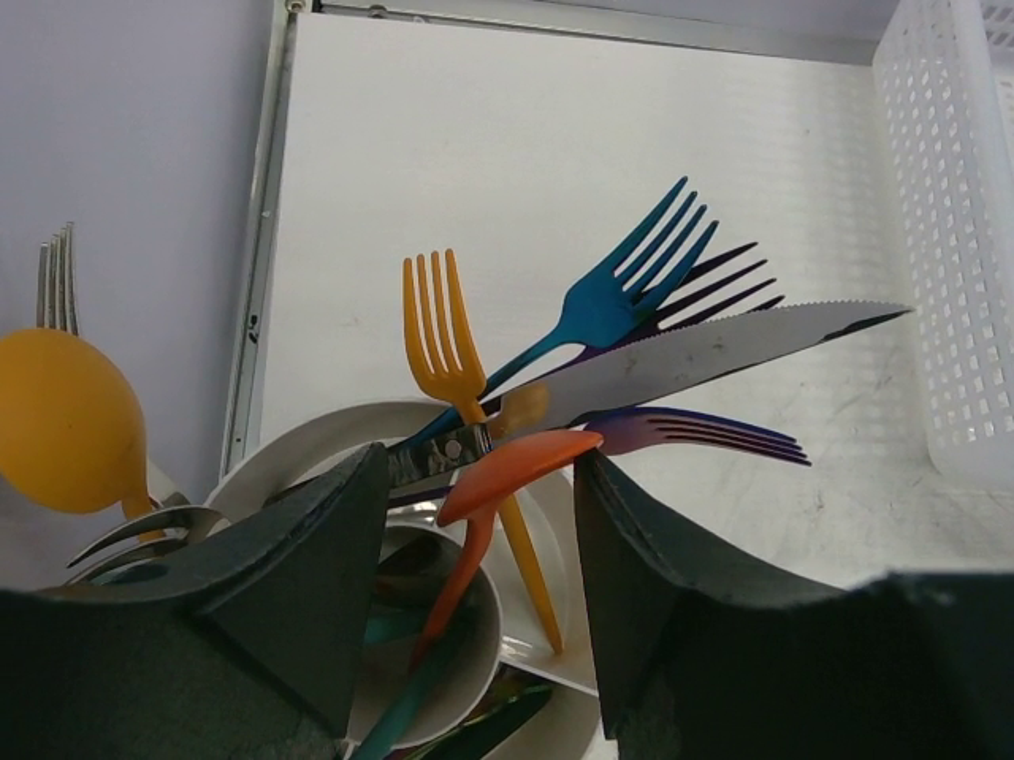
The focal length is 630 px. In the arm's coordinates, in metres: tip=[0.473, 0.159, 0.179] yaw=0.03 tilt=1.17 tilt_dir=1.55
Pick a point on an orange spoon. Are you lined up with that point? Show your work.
Orange spoon: pixel (529, 458)
Spot straight below the gripper: (482, 458)
Gap right in the picture ≈ 0.007 m
Gap up in the picture ≈ -0.004 m
Picture right, in the arm's axes = (cos(yaw), sin(yaw)) = (cos(0.03), sin(0.03)) = (1.000, 0.030)
Picture up, in the arm's axes = (-sin(yaw), cos(yaw)) = (-0.030, 1.000)
Move = gap right · picture right + gap up · picture up = 0.007 · (1.000, 0.030) + (-0.004) · (-0.030, 1.000) = (0.007, -0.004) m
Goal = tip + move = (0.473, 0.159) + (0.007, -0.004) = (0.480, 0.155) m
Distance to move = √(0.007² + (-0.004)²) = 0.008 m
Lined up (within 0.02 m)? 0.008 < 0.02, so yes
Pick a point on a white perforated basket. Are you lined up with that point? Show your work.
White perforated basket: pixel (945, 54)
Spot straight below the gripper: (482, 458)
Gap right in the picture ≈ 0.225 m
Gap up in the picture ≈ 0.214 m
Picture right, in the arm's axes = (cos(yaw), sin(yaw)) = (cos(0.03), sin(0.03)) = (1.000, 0.030)
Picture up, in the arm's axes = (-sin(yaw), cos(yaw)) = (-0.030, 1.000)
Move = gap right · picture right + gap up · picture up = 0.225 · (1.000, 0.030) + 0.214 · (-0.030, 1.000) = (0.219, 0.221) m
Goal = tip + move = (0.473, 0.159) + (0.219, 0.221) = (0.692, 0.380) m
Distance to move = √(0.219² + 0.221²) = 0.311 m
Lined up (within 0.02 m)? 0.311 ≥ 0.02, so no
